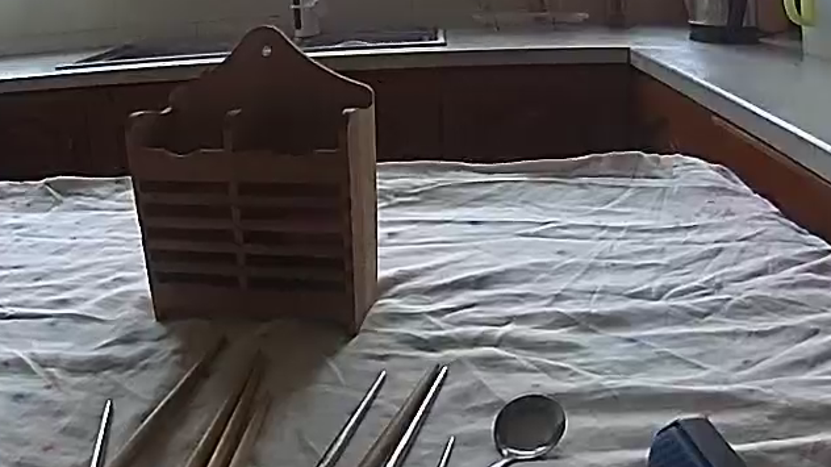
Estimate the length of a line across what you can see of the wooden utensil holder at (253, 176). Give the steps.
True span ≈ 18.9 cm
Edges: (249, 33), (253, 317)
Apparent span = √((253 − 249)² + (317 − 33)²) = 284 px
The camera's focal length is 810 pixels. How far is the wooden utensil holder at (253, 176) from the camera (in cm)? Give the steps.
Distance = focal length × true span / apparent span = 810 × 18.9 / 284 = 53.9 cm
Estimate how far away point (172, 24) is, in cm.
211.0
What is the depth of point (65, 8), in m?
2.16
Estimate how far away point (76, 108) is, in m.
1.60
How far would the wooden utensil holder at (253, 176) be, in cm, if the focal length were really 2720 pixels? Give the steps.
Distance = focal length × true span / apparent span = 2720 × 18.9 / 284 = 181.0 cm
